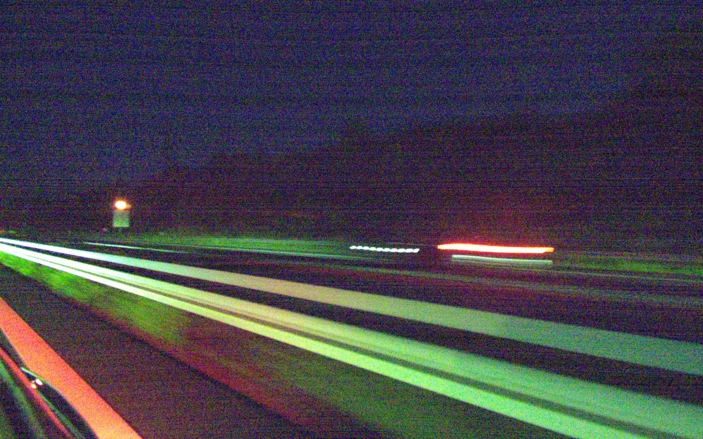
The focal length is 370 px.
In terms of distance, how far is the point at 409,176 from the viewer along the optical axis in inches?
1263

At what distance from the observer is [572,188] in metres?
22.1

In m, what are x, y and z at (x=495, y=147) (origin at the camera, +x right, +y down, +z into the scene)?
(11.55, -5.36, 28.25)

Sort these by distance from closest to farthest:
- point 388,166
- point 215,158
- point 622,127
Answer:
point 622,127 → point 388,166 → point 215,158

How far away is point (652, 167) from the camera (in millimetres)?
20597

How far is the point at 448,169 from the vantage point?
29.9 metres

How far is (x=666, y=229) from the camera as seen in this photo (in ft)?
63.7

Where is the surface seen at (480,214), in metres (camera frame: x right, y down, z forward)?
(9.94, -0.27, 27.08)

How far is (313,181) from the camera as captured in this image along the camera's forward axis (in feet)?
129

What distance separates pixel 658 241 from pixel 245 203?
41.0 m

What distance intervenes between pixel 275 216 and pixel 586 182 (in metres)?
29.2

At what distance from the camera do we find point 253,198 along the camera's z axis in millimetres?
44345

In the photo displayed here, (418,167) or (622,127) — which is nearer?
(622,127)

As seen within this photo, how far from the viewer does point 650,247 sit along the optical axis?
59.7ft

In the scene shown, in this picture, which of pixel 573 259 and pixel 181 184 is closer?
pixel 573 259

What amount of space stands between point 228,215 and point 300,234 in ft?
51.0

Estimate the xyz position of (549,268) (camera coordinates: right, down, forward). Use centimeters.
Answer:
(544, 131, 978)

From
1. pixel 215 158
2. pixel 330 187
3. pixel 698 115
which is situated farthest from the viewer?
pixel 215 158

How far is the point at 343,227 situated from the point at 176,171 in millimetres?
45246

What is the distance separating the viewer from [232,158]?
181 ft

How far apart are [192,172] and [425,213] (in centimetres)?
5685

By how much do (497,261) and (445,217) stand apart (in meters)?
17.5
